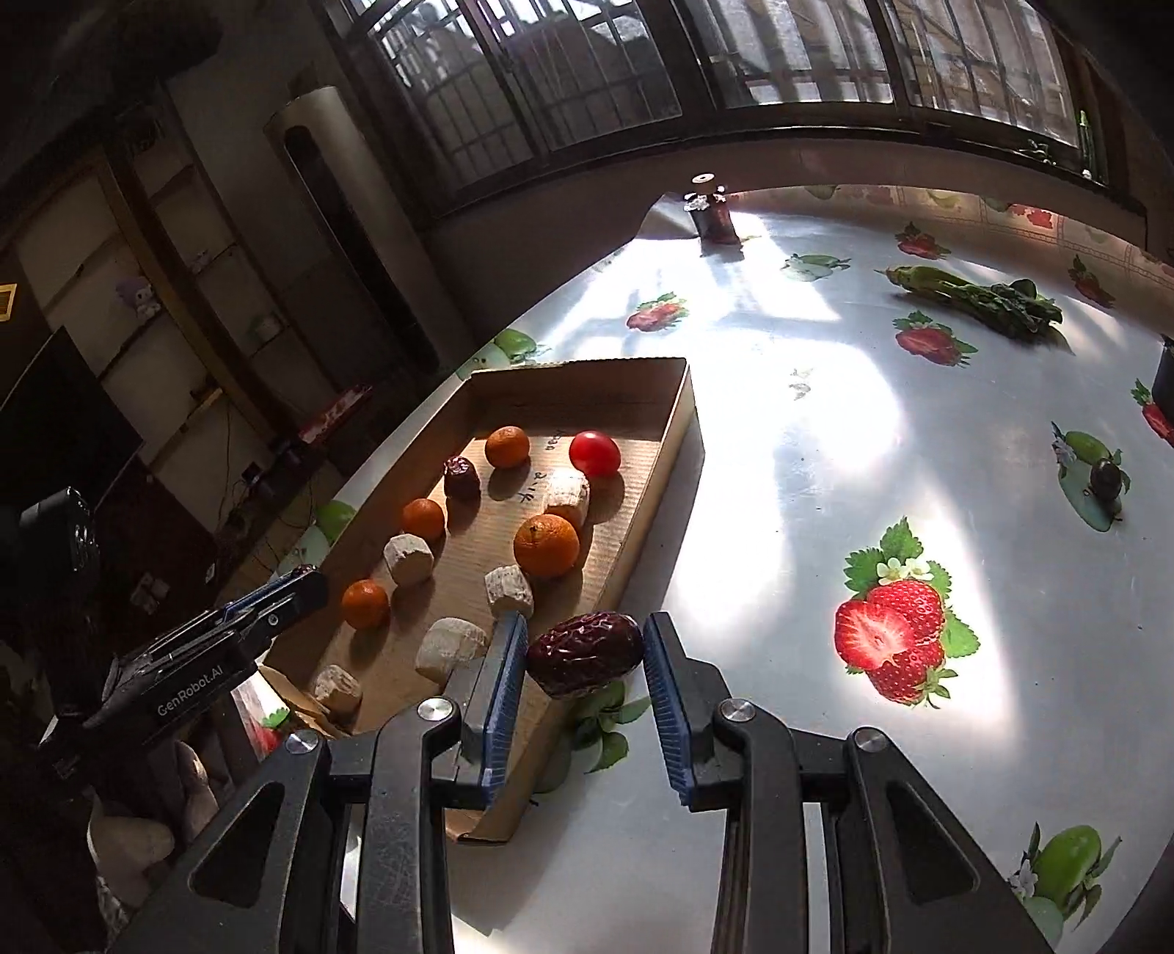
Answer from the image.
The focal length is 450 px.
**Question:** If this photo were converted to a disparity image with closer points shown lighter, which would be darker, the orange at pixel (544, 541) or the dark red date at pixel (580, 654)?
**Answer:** the orange

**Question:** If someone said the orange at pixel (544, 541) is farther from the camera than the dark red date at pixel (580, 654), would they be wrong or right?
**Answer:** right

